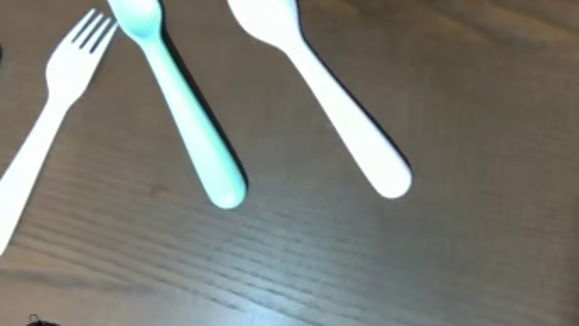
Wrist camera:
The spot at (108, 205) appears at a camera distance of 33 centimeters.
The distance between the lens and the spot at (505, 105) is 30 centimeters.
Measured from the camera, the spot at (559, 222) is 30 centimeters away.
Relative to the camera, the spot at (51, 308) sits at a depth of 33 centimeters.
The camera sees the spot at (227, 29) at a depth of 31 centimeters.
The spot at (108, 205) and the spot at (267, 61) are 13 centimeters apart.
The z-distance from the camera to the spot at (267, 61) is 31 centimeters.
